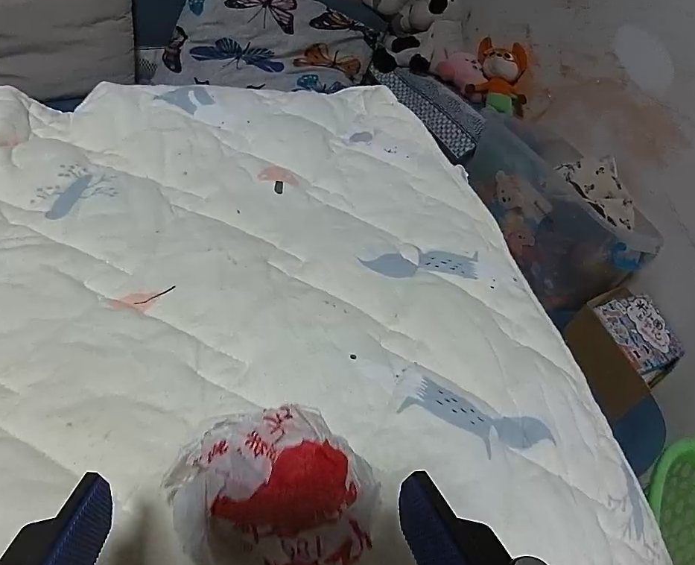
[INFO] deeper of point (523, 425) and point (450, 139): Point (450, 139).
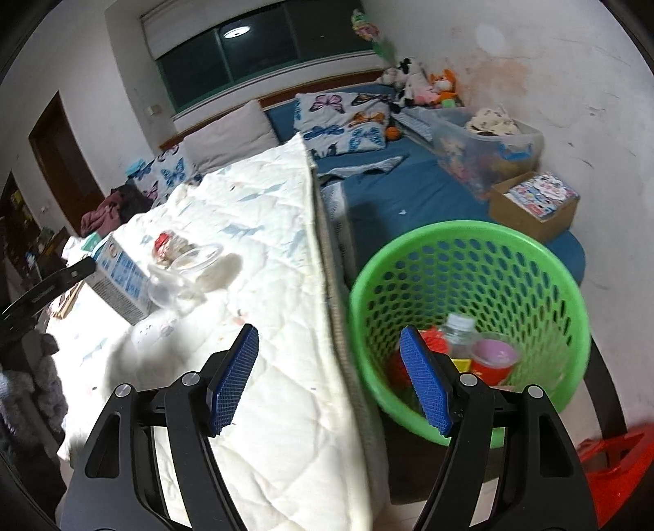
[INFO] deeper of point (265, 317) and point (123, 239): Point (123, 239).
